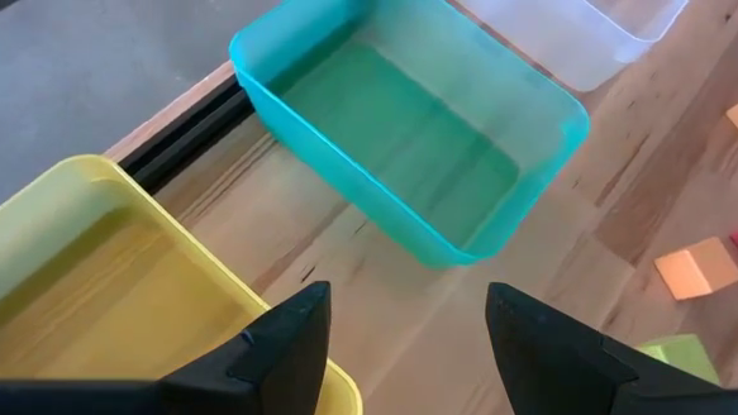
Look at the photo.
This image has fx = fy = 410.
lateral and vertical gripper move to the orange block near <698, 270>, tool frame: 194 mm to the right / 57 mm down
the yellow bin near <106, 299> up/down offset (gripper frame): 61 mm down
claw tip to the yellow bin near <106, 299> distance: 209 mm
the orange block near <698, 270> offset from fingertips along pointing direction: 140 mm
